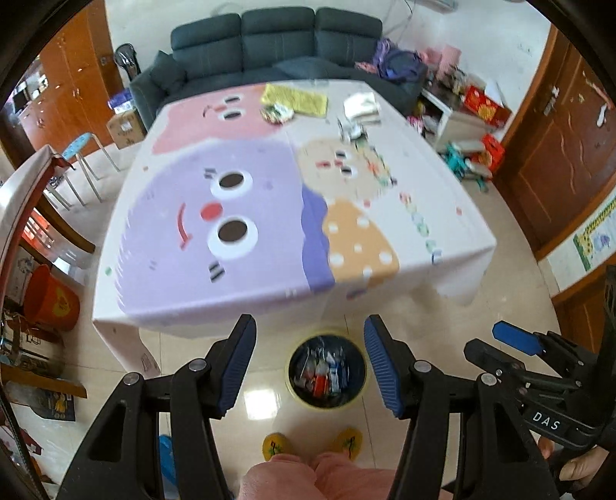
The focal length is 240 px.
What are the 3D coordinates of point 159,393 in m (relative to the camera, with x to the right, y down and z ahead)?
(-0.051, 0.046, 0.061)

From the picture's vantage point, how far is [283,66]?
1.106 metres

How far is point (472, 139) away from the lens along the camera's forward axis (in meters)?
1.317

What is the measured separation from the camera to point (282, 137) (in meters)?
0.401

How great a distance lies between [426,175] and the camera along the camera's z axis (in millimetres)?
372

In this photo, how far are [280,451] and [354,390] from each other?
34.5 cm

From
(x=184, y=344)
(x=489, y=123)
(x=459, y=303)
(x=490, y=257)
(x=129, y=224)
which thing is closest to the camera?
(x=129, y=224)

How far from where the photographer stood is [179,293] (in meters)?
0.249

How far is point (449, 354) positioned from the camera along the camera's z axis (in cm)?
83.2

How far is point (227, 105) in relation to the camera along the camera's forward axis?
479mm

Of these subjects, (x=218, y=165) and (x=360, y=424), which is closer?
(x=218, y=165)

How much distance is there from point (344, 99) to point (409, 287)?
0.492m

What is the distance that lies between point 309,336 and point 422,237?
1.427 feet

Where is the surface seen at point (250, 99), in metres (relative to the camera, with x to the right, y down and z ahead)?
(-0.147, -0.420, 0.498)

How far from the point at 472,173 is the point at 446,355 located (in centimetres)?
125.9

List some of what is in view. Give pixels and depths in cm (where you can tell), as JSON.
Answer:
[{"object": "table", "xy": [269, 303], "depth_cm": 27.2}, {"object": "stool", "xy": [78, 148]}, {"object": "dark sofa", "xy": [277, 42]}, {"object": "yellow packet", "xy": [298, 99], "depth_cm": 44.5}, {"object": "round yellow-rimmed bin", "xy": [326, 372], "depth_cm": 70.5}, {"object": "orange bucket", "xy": [52, 298]}]

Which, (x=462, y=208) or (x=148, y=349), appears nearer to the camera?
(x=462, y=208)

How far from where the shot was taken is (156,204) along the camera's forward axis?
31.4cm
